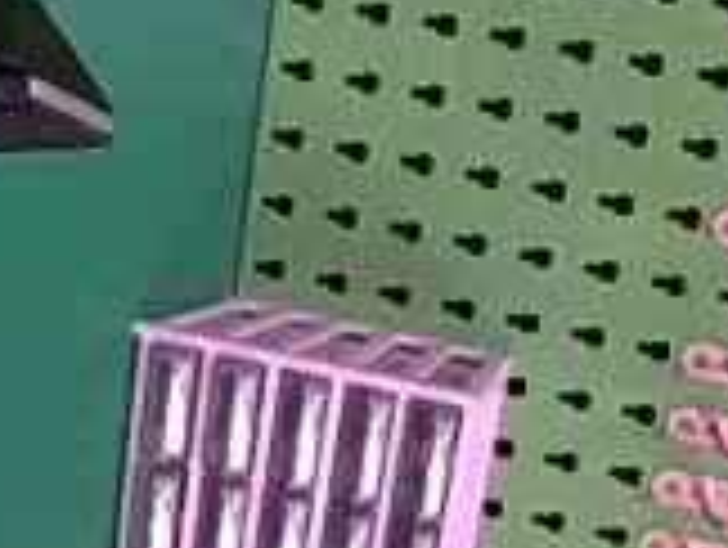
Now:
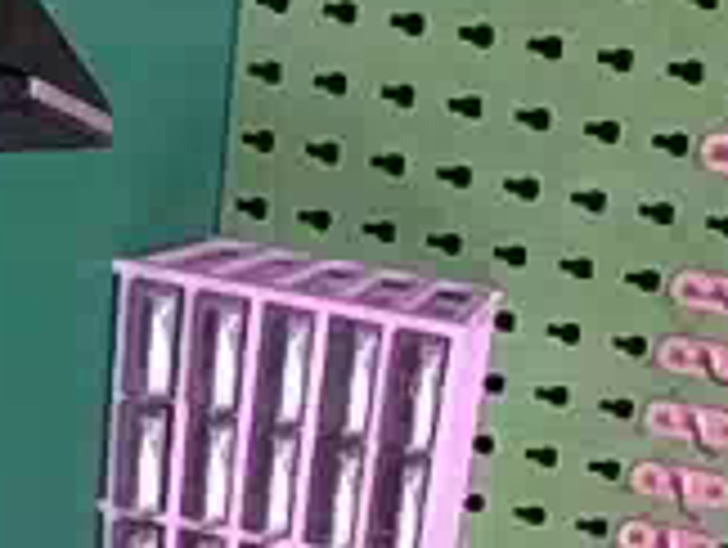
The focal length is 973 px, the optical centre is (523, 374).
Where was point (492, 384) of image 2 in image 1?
[501, 448]
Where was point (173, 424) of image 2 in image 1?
[186, 485]
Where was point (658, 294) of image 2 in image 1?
[668, 364]
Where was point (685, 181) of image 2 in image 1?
[697, 255]
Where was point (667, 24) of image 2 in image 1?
[682, 102]
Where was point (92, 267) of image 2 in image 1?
[113, 330]
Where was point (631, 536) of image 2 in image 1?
out of view
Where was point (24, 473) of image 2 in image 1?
[39, 534]
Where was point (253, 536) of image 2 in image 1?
out of view
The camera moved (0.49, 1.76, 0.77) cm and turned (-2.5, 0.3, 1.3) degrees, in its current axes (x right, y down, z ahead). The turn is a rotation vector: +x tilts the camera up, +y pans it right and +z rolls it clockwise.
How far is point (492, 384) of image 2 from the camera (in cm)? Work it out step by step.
In image 1: (501, 448)
Lens distortion: small
Without the rotation = (501, 448) rotated by (2.5, -0.3, -1.3) degrees = (497, 406)
Disparity in y = 406 - 384 = 22 px
Pixels from centre = 406 - 374 = 32 px
Depth = (focal length × move down - pixels from centre × move ahead) / disparity = (973 × 1.76 - 32 × 0.77) / 22 = (1712.48 - 24.64) / 22 = 1687.84 / 22 = 76.7 cm
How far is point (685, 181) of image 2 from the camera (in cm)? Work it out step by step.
In image 1: (697, 255)
Lens distortion: small
Without the rotation = (697, 255) rotated by (2.5, -0.3, -1.3) degrees = (690, 208)
Disparity in y = 208 - 181 = 27 px
Pixels from centre = 208 - 374 = -166 px
Depth = (focal length × move down - pixels from centre × move ahead) / disparity = (973 × 1.76 - (-166) × 0.77) / 27 = (1712.48 - (-127.82)) / 27 = 1840.3 / 27 = 68.2 cm
